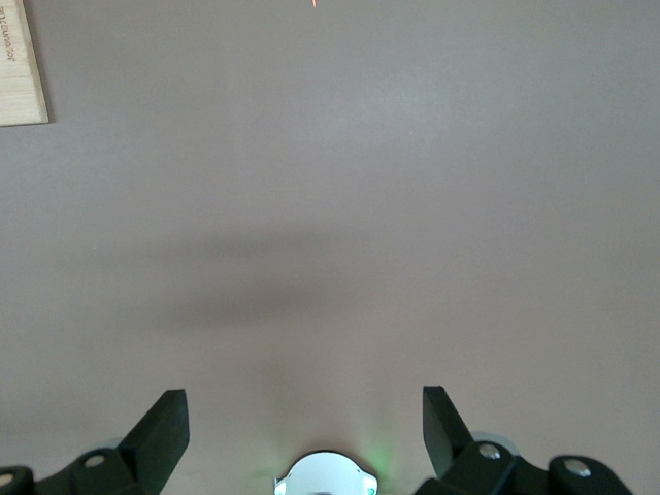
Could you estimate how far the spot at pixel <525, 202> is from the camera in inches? 24.6 in
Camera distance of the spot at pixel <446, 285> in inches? 25.8 in
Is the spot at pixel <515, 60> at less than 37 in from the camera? yes
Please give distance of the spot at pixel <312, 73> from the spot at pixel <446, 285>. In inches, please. 15.3 in
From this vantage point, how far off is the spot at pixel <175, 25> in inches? 22.5 in
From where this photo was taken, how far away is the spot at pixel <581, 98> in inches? 23.1 in
